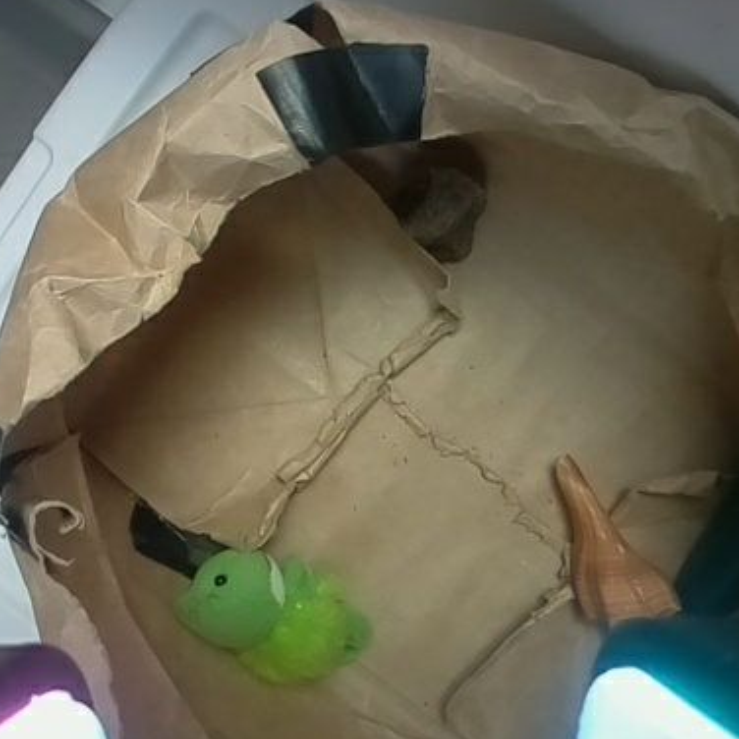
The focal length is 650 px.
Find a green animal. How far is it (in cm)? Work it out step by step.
Location: (287, 620)
Edges: (242, 663), (308, 570)
Span in the image = √((308 − 242)² + (663 − 570)²) = 114 px
Real span ≈ 4.2 cm
Distance = focal length × real span / span in the image = 650 × 4.2 / 114 = 23.9 cm
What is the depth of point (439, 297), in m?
0.234
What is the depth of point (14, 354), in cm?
14.1
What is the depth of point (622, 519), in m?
0.244
